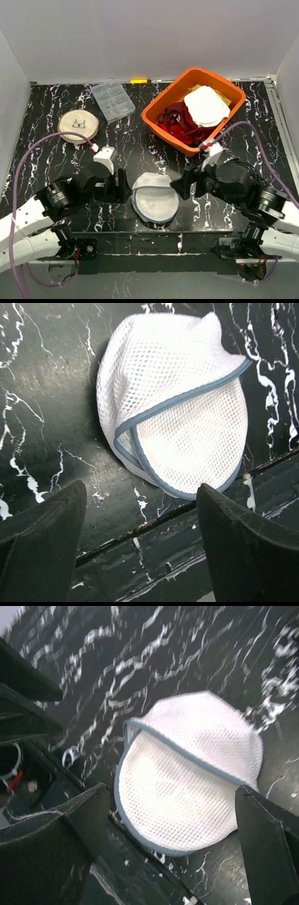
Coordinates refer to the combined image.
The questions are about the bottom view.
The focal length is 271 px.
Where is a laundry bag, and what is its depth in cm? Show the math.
Location: (188, 775)
Opposite edges: (175, 855), (200, 692)
Size in pixels = sqrt((200 - 175)^2 + (855 - 692)^2) = 165 px
Physical size ≈ 18.8 cm
Depth = focal length * physical size / size in pixels = 271 * 18.8 / 165 = 30.9 cm
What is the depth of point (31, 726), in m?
0.227
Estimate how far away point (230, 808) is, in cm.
30.0
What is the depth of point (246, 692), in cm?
35.6
